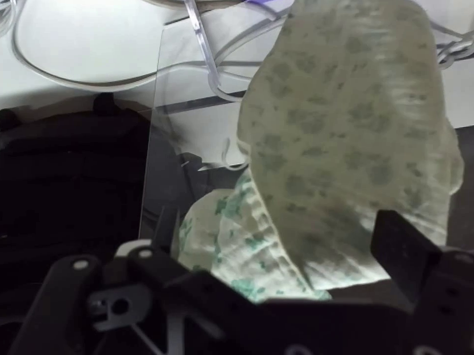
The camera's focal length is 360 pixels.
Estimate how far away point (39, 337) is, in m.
0.080
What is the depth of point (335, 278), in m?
0.174
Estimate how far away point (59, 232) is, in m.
0.518
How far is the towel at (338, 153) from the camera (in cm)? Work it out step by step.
Actual size ≈ 12.5 cm
Opposite edges: (240, 106), (449, 207)
Size in pixels = sqrt((449 - 240)^2 + (207 - 106)^2) = 232 px
Depth = focal length * actual size / size in pixels = 360 * 12.5 / 232 = 19.4 cm
